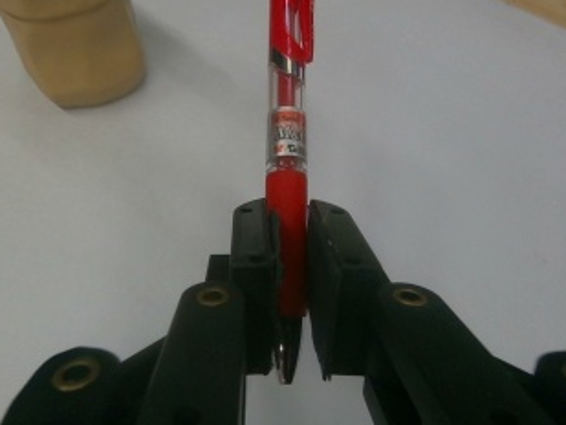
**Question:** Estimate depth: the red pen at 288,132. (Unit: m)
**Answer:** 0.111

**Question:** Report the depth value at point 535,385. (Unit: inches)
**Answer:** 2.5

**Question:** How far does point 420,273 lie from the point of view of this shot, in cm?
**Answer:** 21.3

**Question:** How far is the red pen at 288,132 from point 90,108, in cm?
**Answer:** 17.7

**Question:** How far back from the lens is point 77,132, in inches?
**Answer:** 8.9

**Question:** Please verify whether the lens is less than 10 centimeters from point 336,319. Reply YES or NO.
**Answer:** YES

